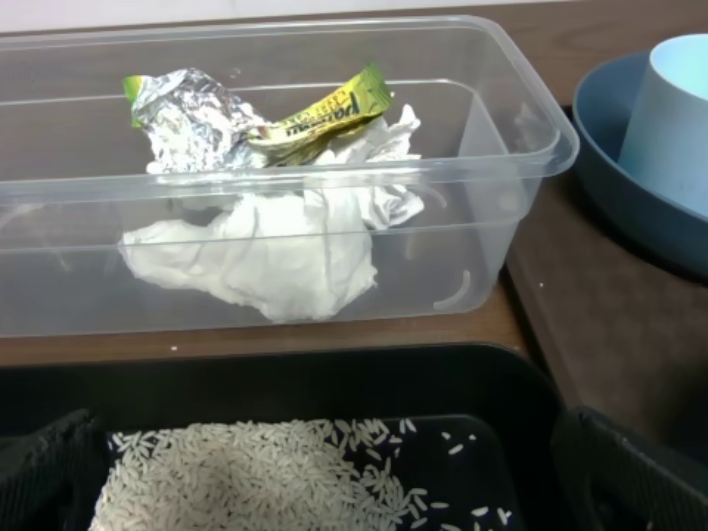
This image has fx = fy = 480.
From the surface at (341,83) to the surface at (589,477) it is 23cm.
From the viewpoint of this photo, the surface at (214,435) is 20cm away.
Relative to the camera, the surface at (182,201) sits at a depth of 17cm.
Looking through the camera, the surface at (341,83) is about 27cm away.
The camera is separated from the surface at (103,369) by 18cm.
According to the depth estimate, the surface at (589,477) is 9cm from the camera.
